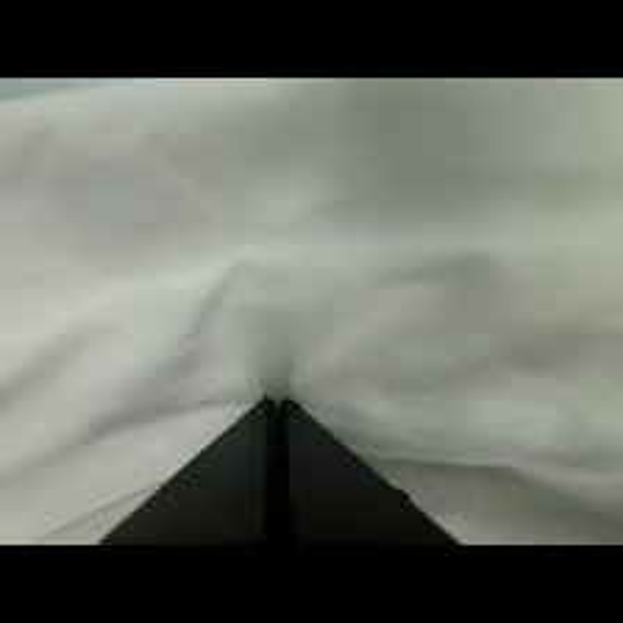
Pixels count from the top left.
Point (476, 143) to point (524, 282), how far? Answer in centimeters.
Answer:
3.1 centimeters
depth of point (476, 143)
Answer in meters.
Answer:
0.138 meters
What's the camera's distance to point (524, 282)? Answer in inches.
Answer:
5.5 inches
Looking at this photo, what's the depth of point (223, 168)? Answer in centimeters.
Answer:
14.6 centimeters
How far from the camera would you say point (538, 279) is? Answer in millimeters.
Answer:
140 millimeters
